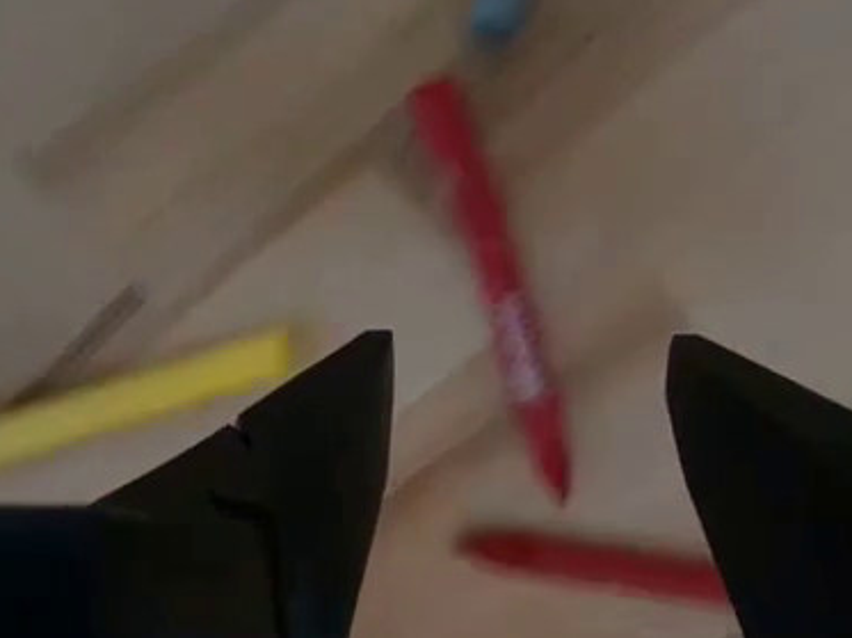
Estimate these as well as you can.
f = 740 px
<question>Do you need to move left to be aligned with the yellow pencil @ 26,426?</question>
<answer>Yes.</answer>
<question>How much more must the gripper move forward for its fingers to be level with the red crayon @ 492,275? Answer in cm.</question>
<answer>About 2.7 cm.</answer>
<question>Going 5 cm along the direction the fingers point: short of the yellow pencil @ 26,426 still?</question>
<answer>No.</answer>
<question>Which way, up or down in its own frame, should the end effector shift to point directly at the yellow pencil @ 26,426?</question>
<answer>Down.</answer>
